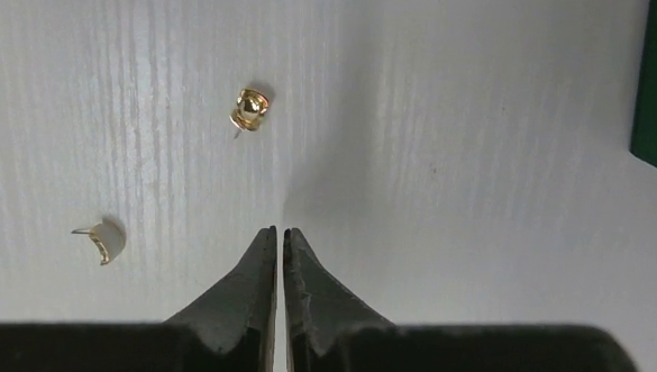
closest to cam between the spot at <513, 11> and the spot at <303, 317>? The spot at <303, 317> is in front.
What's the range from the camera to the spot at <193, 232>? About 16.5 cm from the camera.
dist the spot at <616, 225> to the spot at <160, 232>? About 15.3 cm.
Could you estimate how far the spot at <42, 284> is from the camera? Roughly 17.2 cm.
For this image, determine the depth of the spot at <508, 88>. I'd say 15.0 cm.
What is the depth value of the spot at <616, 225>? 16.9 cm.
From this vantage point, how far off is the spot at <160, 232>? Roughly 16.5 cm from the viewpoint.
